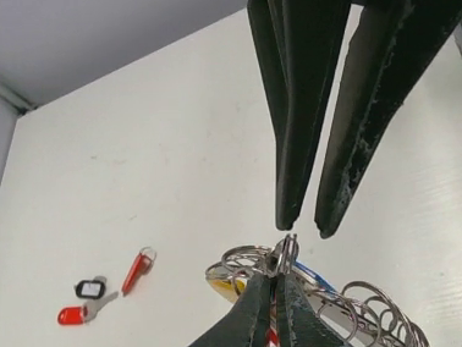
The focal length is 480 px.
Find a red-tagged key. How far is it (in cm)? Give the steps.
Pixel: (144, 260)
Edges: (128, 293), (150, 248)
Span in the image = sqrt((150 - 128)^2 + (293 - 248)^2) = 50 px
True span: about 5.7 cm
Distance from the camera = focal length * true span / span in the image = 480 * 5.7 / 50 = 54.7 cm
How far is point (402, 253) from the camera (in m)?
0.426
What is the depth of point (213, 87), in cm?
63.7
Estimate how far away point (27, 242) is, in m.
0.676
